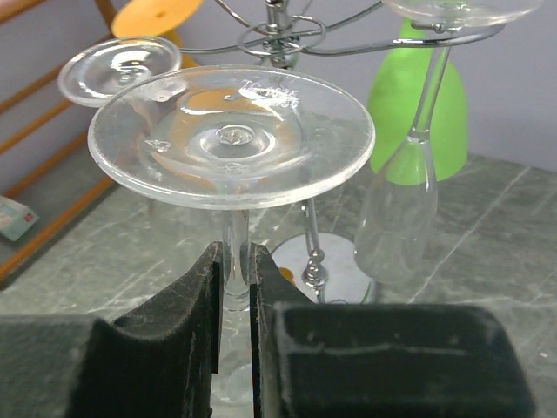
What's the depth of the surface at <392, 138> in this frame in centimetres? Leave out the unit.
31
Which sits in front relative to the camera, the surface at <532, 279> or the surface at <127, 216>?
surface at <532, 279>
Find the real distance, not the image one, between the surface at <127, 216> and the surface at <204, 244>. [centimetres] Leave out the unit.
17
